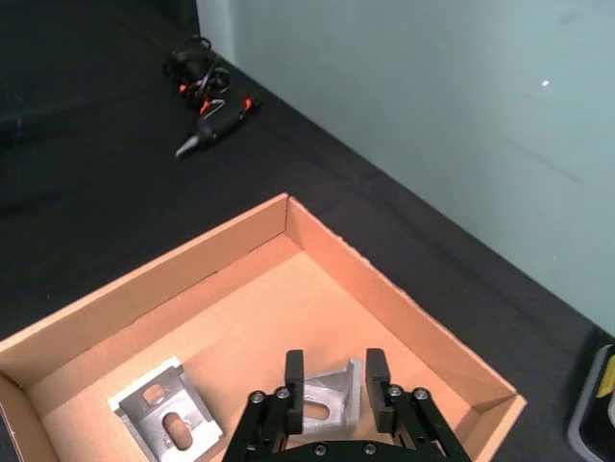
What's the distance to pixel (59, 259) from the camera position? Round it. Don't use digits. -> eleven inches
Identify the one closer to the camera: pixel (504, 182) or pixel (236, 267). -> pixel (236, 267)
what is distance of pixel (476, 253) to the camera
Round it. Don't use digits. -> thirteen inches
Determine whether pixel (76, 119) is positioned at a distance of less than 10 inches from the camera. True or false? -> false
